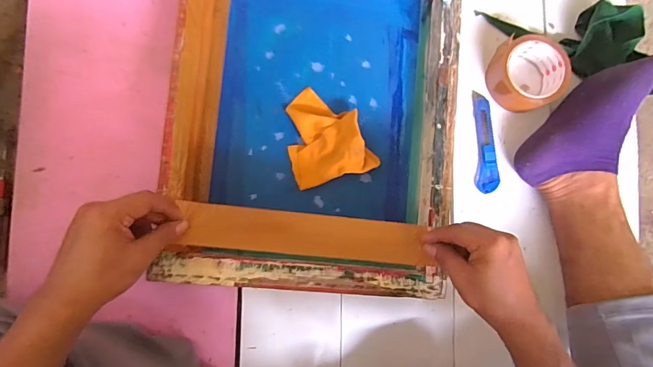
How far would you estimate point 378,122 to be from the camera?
1.863 ft

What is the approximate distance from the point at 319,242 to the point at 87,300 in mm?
257

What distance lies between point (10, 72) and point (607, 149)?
773mm

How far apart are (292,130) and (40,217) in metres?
0.326

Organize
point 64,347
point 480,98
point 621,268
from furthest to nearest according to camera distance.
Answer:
point 480,98 → point 621,268 → point 64,347

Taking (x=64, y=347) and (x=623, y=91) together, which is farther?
(x=623, y=91)

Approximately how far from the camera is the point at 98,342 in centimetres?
43.1

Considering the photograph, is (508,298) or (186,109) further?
(186,109)

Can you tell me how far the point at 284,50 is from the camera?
55.7 cm

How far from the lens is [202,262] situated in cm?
49.0

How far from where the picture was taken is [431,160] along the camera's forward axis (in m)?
0.538

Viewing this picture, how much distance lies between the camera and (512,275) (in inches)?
16.34

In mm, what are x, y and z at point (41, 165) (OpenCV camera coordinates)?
(-350, -23, 504)

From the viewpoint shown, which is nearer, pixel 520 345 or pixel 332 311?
pixel 520 345

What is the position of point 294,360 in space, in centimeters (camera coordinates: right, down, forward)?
(-4.2, 23.0, 53.4)

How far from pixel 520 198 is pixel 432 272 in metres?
0.170

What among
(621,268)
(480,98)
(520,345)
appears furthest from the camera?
(480,98)

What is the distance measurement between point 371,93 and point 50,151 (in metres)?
0.417

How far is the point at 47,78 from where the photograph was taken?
0.511 m

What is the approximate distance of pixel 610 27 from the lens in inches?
22.42

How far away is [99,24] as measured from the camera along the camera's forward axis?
52.6 cm

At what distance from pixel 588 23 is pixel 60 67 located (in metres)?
0.709

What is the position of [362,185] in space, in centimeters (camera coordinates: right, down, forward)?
(4.9, 0.2, 55.8)
